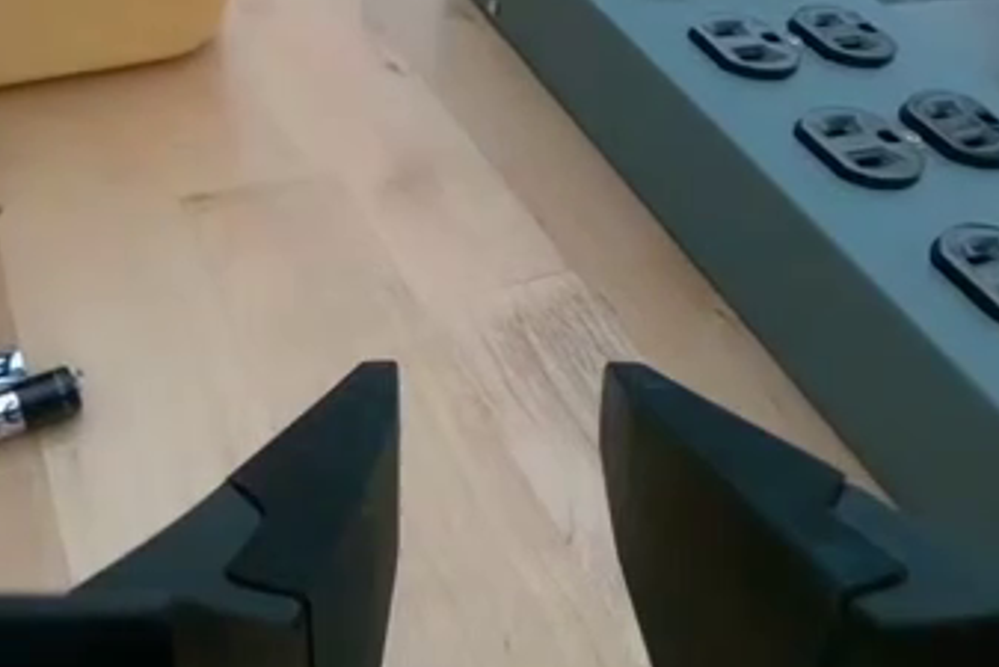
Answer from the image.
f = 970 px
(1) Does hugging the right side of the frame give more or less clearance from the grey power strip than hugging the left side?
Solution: Less
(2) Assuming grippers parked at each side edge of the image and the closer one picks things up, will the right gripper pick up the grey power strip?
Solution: Yes
